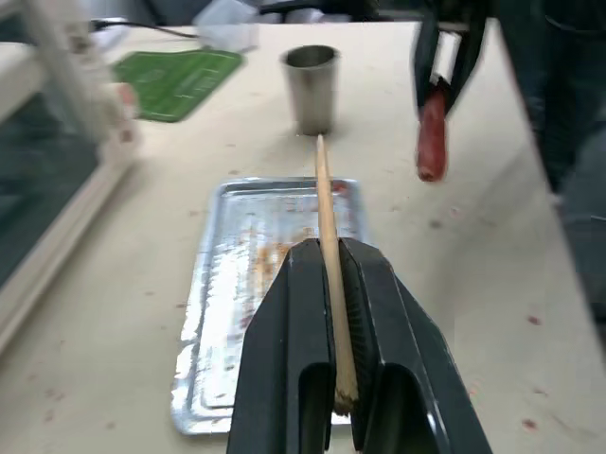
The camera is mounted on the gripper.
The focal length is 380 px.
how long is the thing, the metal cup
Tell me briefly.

Approximately 9.8cm.

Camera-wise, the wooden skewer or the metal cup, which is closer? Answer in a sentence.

The wooden skewer is closest.

